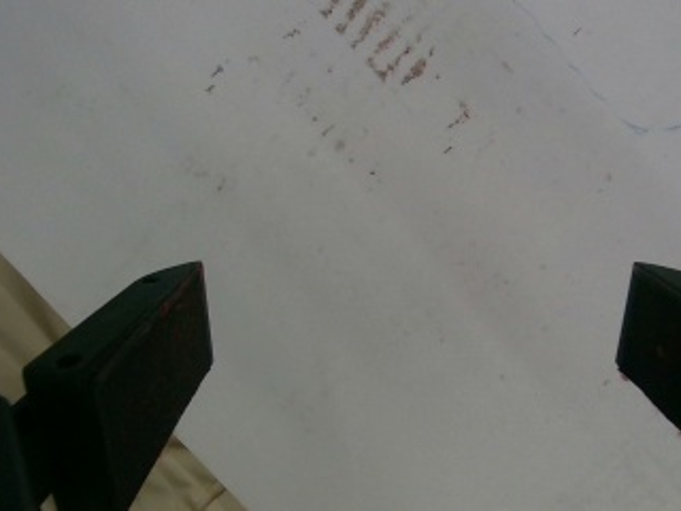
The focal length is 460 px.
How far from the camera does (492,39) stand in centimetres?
23.9

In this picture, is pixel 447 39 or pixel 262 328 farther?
pixel 262 328

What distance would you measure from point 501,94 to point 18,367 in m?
0.461

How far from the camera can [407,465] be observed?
0.892 feet

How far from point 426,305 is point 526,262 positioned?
2.36 inches

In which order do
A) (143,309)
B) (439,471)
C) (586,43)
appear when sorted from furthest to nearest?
(439,471)
(586,43)
(143,309)

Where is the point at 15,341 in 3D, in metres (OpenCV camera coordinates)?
(-0.289, 0.077, 0.430)

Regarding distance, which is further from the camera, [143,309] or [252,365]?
[252,365]

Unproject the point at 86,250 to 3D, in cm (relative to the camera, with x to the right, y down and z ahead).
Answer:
(-14.9, -0.3, 28.0)

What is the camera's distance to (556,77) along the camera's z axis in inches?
9.35

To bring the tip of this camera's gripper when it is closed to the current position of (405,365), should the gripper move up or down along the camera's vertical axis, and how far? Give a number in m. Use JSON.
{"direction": "down", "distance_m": 0.057}

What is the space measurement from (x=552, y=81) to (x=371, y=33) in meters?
0.100

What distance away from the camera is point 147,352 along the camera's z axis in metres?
0.074

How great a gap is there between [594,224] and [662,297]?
7.25 inches

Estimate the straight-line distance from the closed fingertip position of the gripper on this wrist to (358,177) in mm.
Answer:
153

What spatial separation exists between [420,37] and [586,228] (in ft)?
0.449

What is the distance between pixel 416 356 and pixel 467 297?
0.148 feet

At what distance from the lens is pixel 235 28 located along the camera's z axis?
255 mm

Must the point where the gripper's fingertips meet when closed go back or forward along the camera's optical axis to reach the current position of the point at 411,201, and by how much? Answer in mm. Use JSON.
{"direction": "forward", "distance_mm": 142}

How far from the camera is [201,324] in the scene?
0.095 m

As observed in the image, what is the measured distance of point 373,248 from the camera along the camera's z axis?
25.9cm

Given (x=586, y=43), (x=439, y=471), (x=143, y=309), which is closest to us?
(x=143, y=309)

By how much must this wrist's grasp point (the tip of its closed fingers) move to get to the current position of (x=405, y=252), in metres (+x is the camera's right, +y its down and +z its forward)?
(0.021, -0.008, 0.146)

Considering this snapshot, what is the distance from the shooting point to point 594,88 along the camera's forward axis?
0.236 meters

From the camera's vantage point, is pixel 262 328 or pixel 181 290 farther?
pixel 262 328

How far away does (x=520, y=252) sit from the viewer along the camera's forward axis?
0.250 metres

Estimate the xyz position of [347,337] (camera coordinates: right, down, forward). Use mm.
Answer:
(5, 47, 267)
